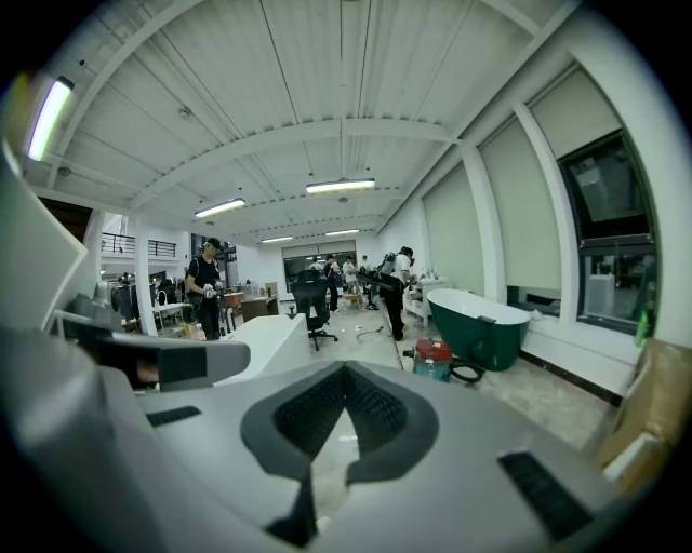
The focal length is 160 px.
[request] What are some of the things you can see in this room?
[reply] There are several people, a bathtub, a black office chair, tables, a cardboard box, windows with blinds and long ceiling lights.
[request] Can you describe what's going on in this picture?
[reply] It's a wide fisheye view of a bright, white-walled workspace, seen over a grey gripper with dark textured jaws. Several people are standing around among tables and a wheeled office chair, and some of them wear dark clothes and caps. A freestanding tub sits on the right near tall windows with pale blinds.
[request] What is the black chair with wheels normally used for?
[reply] Sitting at a desk.
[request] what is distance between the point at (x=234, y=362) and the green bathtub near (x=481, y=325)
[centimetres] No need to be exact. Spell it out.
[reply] One hundred seventy-six centimetres
